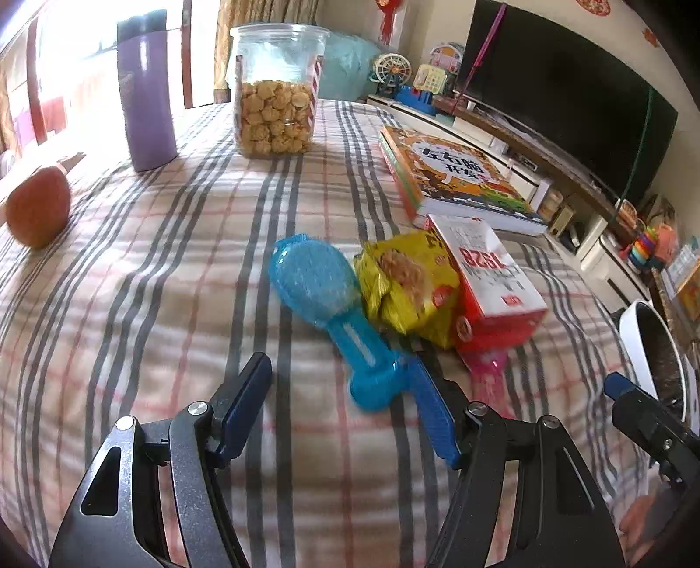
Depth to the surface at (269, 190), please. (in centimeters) 21.9 centimeters, roughly.
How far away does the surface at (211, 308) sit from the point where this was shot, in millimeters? It's roughly 138 millimeters from the lens.
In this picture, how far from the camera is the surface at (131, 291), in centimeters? Somewhere near 13.1 centimeters.
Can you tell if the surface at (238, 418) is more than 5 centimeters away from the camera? yes
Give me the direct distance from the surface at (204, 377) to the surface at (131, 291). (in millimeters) Looks like 77 millimeters.
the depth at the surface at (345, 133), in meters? Maybe 0.336 meters.
